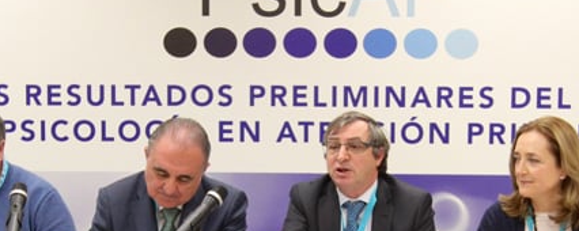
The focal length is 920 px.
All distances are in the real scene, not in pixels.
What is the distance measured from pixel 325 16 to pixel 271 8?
0.25 meters

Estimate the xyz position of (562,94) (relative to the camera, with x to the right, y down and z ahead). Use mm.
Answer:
(1245, -97, 4183)

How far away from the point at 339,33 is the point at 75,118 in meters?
1.28

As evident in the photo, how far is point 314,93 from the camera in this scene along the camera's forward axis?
4.27 metres

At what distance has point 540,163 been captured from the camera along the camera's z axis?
320 cm

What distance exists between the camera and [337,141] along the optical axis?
3409 millimetres

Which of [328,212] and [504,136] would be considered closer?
[328,212]

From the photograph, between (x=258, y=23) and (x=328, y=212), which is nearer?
(x=328, y=212)

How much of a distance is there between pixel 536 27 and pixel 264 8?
1.24 meters

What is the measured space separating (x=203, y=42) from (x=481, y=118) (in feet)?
4.35

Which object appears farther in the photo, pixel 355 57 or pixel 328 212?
pixel 355 57

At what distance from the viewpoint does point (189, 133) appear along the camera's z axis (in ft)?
10.9

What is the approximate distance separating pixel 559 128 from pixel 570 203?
0.27 m

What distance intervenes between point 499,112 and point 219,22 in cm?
135

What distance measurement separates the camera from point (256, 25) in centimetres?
426

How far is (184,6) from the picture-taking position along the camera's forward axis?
4.27m

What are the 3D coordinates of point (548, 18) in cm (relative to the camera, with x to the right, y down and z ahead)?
(118, -44, 418)

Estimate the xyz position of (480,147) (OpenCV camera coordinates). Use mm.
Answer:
(883, 147, 4239)

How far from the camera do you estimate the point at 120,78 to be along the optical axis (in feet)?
14.1

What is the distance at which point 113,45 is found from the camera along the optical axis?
14.1ft

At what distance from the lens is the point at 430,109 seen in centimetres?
423
